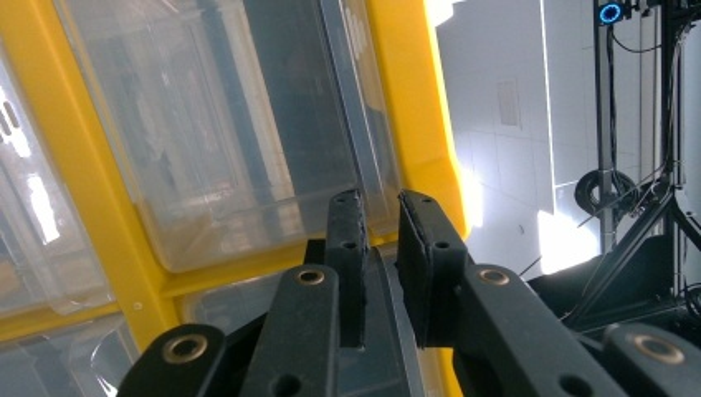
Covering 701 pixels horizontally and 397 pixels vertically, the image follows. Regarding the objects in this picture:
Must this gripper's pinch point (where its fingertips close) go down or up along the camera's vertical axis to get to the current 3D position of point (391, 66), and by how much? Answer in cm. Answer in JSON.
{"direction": "up", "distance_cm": 4.4}

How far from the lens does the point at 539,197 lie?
2.307m

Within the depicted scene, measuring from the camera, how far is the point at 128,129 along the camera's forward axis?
90mm

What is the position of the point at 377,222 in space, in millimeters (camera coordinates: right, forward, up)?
(8, 97, -7)

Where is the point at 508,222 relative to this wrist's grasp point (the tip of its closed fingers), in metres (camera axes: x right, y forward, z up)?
(1.165, 2.539, -0.174)

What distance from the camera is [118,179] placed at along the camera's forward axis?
0.291 ft

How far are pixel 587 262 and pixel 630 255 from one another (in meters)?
0.133

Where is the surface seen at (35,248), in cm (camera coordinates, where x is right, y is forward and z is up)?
(-7.8, 8.9, -1.3)

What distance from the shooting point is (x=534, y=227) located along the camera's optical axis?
8.046ft

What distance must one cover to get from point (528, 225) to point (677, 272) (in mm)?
1238

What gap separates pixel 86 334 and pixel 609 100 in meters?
1.790

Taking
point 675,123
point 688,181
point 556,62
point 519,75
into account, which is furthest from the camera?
point 519,75

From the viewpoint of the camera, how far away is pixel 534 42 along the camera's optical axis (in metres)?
1.983

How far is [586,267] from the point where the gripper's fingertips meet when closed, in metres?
1.535

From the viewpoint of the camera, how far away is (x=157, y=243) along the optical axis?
0.314ft

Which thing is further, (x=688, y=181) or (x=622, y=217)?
(x=622, y=217)

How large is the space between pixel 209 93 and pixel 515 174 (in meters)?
2.663

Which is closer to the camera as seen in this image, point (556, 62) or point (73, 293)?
point (73, 293)

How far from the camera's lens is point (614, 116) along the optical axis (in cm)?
144.2

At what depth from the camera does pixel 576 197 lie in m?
1.648

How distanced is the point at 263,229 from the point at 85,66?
0.058 m

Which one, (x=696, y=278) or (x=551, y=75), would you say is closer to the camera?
(x=696, y=278)

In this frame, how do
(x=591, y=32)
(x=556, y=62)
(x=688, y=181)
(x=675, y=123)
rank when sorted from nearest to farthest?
(x=675, y=123), (x=688, y=181), (x=591, y=32), (x=556, y=62)

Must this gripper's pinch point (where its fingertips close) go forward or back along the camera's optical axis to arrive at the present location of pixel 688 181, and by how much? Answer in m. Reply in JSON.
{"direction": "forward", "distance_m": 1.170}

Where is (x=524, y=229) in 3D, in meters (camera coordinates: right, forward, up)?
(1.246, 2.546, -0.221)

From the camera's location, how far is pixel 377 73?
0.100 meters

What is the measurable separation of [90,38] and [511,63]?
248.5 cm
